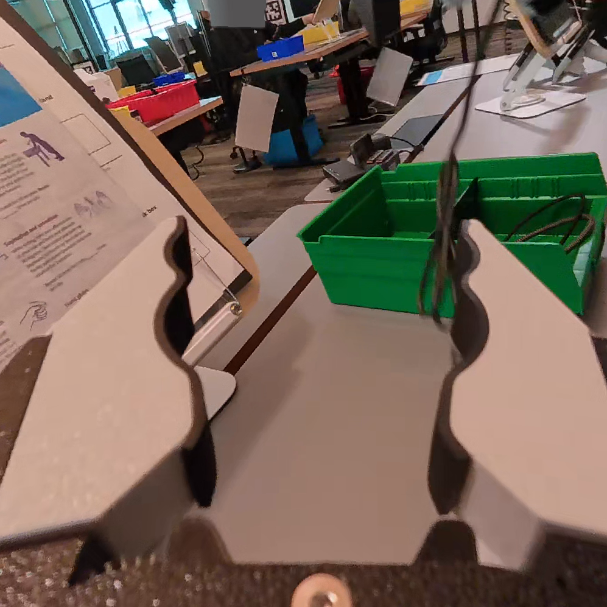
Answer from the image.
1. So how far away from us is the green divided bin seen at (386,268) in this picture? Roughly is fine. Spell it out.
fifty-one centimetres
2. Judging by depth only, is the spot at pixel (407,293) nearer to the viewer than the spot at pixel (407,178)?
yes
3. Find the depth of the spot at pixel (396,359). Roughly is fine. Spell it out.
forty-nine centimetres
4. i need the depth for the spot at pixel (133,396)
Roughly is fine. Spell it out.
eight centimetres
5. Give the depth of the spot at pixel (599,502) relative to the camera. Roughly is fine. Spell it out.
six centimetres
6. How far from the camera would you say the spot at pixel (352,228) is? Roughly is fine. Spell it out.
sixty-four centimetres
